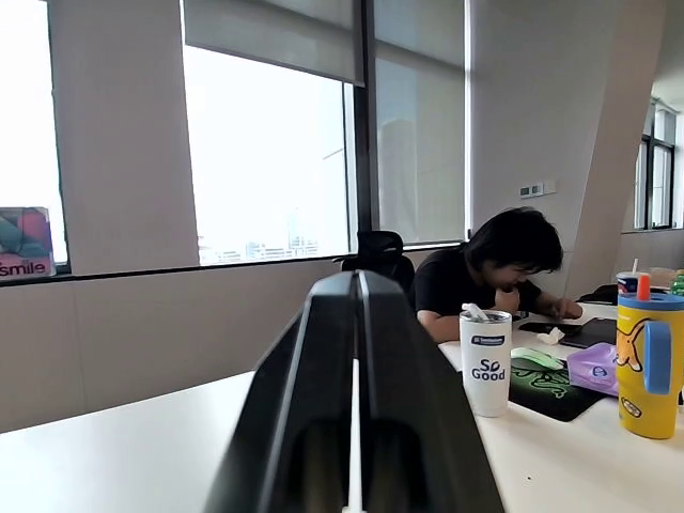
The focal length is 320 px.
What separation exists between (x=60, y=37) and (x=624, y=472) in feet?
6.645

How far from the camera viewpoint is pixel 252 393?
0.064m

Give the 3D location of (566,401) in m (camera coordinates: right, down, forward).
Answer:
(0.367, 0.218, 0.544)

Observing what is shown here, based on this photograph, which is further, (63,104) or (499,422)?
(63,104)

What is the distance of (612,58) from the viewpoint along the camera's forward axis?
1759mm

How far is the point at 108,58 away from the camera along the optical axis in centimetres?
131.4

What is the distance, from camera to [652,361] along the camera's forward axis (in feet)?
1.361

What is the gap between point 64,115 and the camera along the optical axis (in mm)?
1272

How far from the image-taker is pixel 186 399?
0.626 m

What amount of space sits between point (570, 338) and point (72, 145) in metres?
1.860

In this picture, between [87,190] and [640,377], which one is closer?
[640,377]

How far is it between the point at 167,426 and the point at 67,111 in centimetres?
141.2

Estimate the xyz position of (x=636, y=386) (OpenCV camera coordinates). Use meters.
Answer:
(0.400, 0.160, 0.447)

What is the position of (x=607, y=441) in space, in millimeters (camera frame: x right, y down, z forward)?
(350, 230, 434)

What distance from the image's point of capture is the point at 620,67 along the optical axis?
1814 mm

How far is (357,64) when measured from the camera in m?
2.061

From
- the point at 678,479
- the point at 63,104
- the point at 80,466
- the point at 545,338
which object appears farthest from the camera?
the point at 63,104

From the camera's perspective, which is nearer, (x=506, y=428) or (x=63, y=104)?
(x=506, y=428)

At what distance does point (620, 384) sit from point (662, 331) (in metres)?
0.106

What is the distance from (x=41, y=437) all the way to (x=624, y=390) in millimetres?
903

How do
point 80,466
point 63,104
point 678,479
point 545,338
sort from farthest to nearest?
point 63,104, point 545,338, point 80,466, point 678,479

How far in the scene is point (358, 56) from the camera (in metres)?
2.057

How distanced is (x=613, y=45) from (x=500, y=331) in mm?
2166
